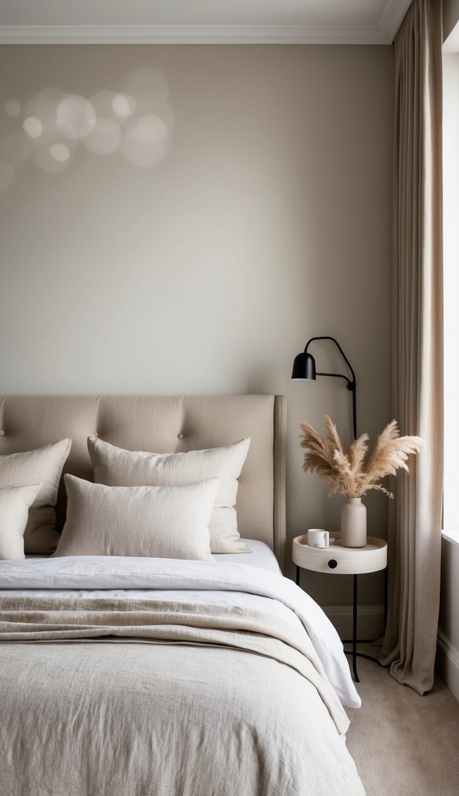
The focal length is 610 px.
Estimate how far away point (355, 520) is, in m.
2.557
